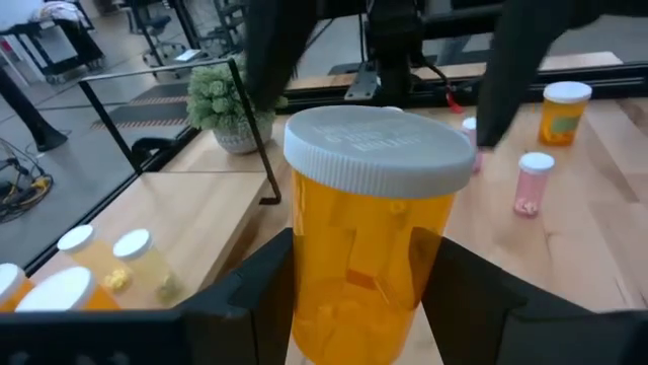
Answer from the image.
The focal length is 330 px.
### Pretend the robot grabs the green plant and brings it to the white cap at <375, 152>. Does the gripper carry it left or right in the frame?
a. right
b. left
a. right

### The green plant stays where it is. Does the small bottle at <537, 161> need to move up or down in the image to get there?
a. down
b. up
b. up

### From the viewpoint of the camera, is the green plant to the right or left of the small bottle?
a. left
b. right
a. left

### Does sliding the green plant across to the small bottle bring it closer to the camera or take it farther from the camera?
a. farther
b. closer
b. closer

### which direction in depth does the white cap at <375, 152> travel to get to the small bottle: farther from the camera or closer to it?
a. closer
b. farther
b. farther

